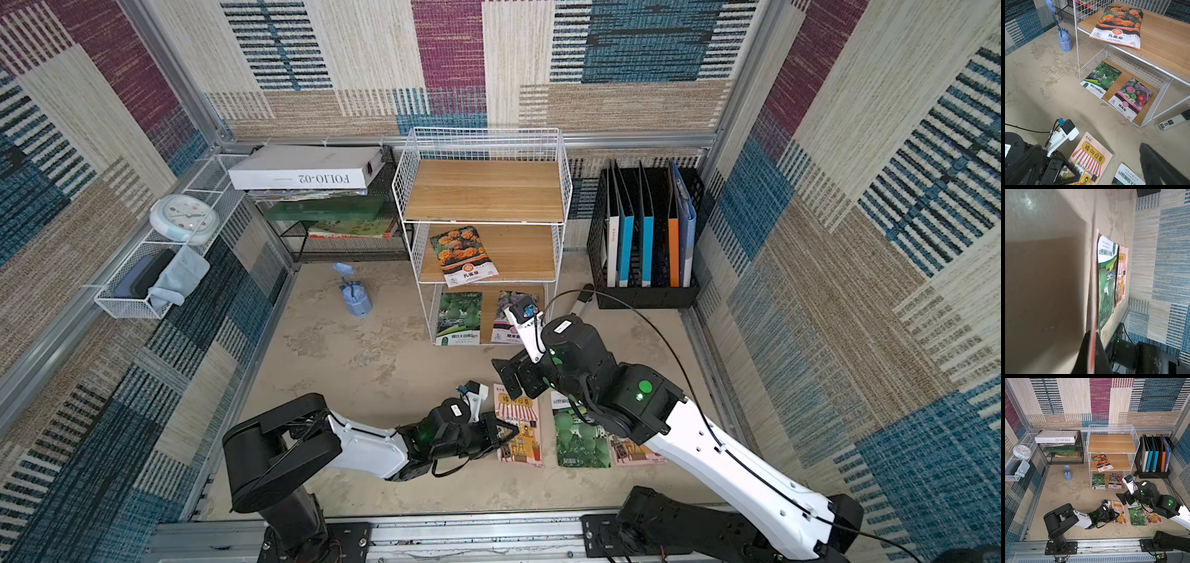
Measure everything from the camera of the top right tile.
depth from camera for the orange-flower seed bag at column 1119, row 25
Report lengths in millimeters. 265 millimetres.
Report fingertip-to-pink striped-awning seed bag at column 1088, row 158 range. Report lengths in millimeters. 269 millimetres.
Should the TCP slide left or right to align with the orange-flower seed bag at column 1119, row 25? Right.
